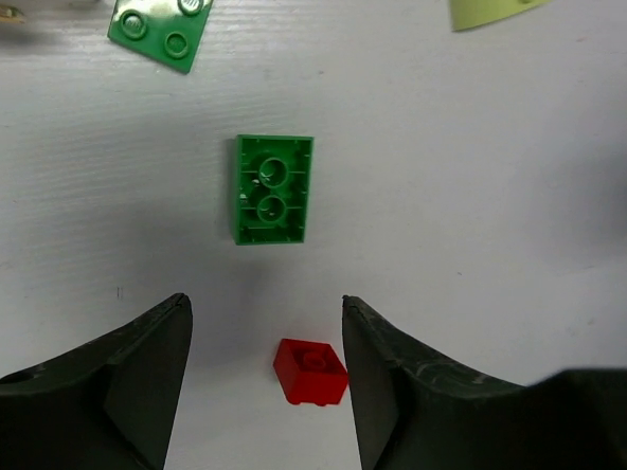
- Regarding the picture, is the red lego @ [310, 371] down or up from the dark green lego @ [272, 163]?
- Down.
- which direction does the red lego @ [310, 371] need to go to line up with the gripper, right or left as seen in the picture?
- Left.
